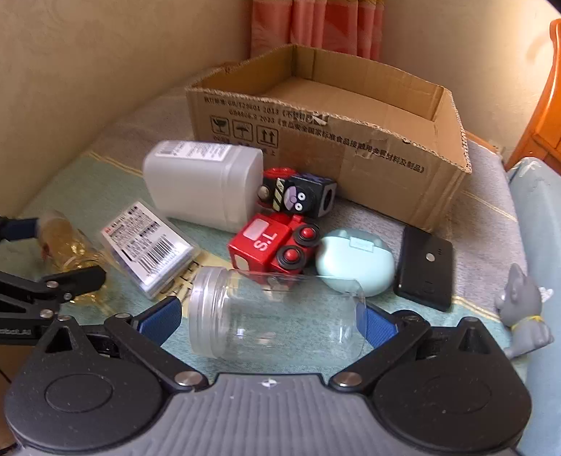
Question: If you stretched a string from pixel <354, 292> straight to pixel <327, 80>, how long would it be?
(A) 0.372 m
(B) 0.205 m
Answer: A

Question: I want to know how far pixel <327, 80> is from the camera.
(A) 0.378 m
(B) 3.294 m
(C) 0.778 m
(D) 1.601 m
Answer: A

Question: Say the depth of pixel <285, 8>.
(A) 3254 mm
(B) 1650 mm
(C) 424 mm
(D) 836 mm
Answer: C

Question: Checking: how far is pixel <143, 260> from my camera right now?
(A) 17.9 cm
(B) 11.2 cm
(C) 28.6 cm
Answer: A

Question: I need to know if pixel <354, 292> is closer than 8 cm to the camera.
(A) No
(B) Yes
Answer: A

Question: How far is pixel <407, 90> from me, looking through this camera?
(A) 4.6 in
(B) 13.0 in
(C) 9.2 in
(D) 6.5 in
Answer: B

